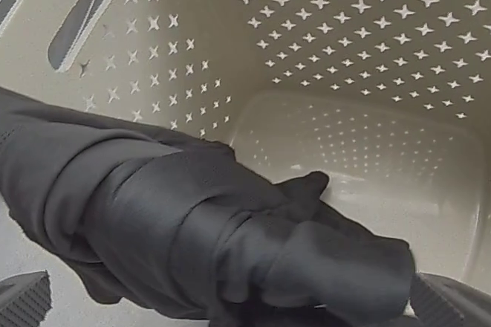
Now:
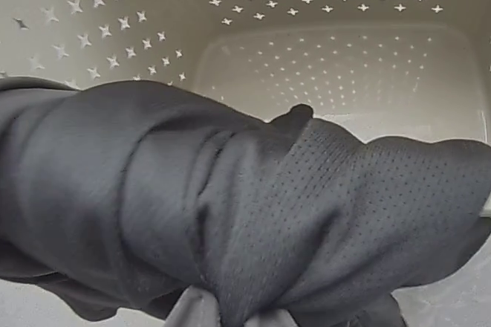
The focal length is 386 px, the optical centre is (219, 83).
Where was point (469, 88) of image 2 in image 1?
[472, 192]
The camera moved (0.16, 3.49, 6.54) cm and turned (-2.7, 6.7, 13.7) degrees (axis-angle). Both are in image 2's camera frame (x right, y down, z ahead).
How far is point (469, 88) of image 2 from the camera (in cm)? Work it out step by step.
In image 1: (472, 192)
Lens distortion: too large to triangulate
Depth ≈ 36.4 cm
